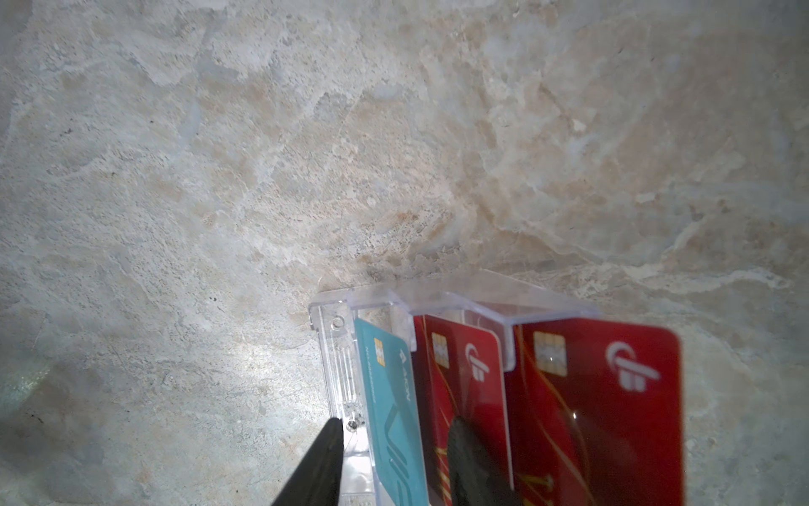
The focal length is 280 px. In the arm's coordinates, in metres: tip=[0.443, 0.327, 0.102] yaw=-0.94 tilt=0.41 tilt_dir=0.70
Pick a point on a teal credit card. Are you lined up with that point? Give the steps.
Teal credit card: pixel (390, 394)
Going straight down, the gripper lands at: (389, 396)
Gap right in the image ≈ 0.001 m
Gap up in the image ≈ -0.001 m
Image right, in the arm's axes = (cos(yaw), sin(yaw)) = (cos(-0.94), sin(-0.94)) = (0.590, -0.808)
Image up, in the arm's axes = (-sin(yaw), cos(yaw)) = (0.808, 0.590)
Move = gap right × image right + gap up × image up = 0.001 × (0.590, -0.808) + (-0.001) × (0.808, 0.590) = (0.000, -0.001) m
Goal = tip + move = (0.443, 0.327) + (0.000, -0.001) = (0.443, 0.326) m
Distance to move = √(0.000² + (-0.001)²) = 0.001 m
Lined up (within 0.02 m)? 0.001 < 0.02, so yes
